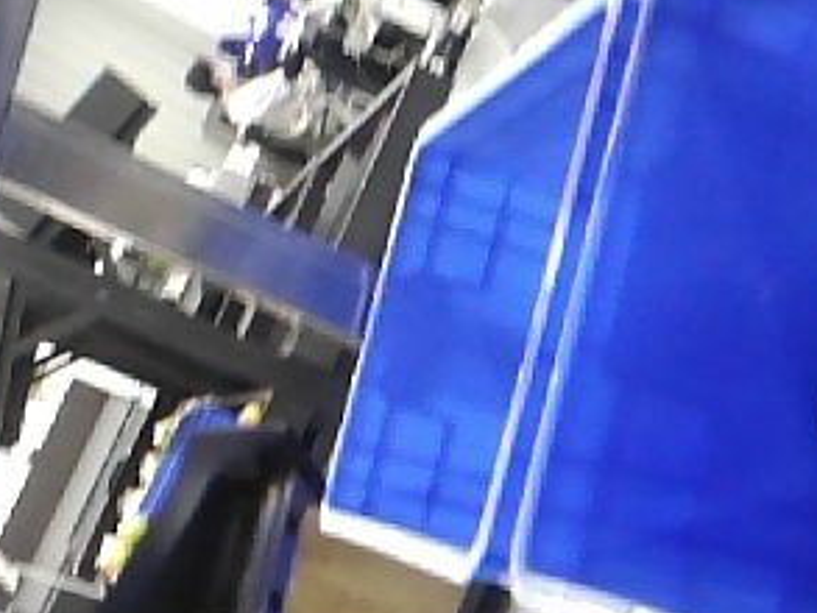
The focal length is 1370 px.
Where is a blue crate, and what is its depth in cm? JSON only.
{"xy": [475, 282], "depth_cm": 108.3}
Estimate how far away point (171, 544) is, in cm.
21.0
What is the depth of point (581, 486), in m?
0.627
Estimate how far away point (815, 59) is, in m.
0.665
